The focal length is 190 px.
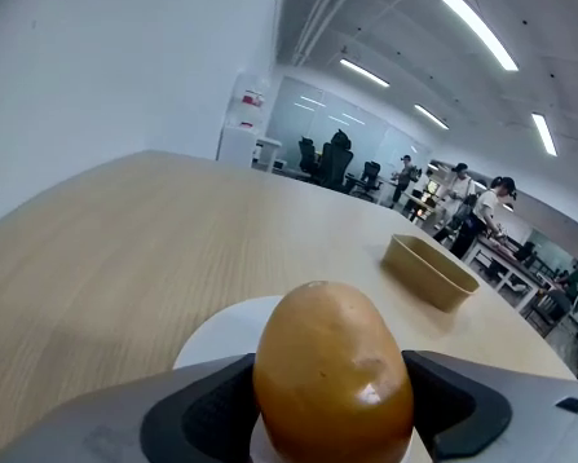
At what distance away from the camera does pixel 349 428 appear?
42 mm

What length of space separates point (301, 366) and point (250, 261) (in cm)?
15.5

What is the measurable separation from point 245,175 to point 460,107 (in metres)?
5.806

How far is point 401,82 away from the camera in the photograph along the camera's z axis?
368.1 centimetres

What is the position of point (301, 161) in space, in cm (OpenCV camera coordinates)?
(24.0, -149.4, 408.3)

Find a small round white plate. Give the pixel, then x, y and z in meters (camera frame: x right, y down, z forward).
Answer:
(225,329), at (-0.041, 0.059, 0.112)

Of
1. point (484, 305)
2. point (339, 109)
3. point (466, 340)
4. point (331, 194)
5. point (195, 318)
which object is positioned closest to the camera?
point (195, 318)

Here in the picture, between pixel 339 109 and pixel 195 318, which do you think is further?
pixel 339 109

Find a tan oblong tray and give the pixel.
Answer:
(431, 270)

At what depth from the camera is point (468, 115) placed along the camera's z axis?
3333 mm

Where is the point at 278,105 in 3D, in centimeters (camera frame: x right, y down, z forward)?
(-32.7, -287.6, 420.7)

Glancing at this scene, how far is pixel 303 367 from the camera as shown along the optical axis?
5.5 centimetres

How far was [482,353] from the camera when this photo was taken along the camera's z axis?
13.2cm

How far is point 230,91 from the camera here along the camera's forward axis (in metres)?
1.351

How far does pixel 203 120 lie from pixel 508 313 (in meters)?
1.494

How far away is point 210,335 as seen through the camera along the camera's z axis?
105mm

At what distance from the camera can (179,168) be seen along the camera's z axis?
0.460 meters

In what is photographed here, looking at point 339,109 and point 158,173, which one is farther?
point 339,109

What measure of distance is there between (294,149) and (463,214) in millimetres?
3994
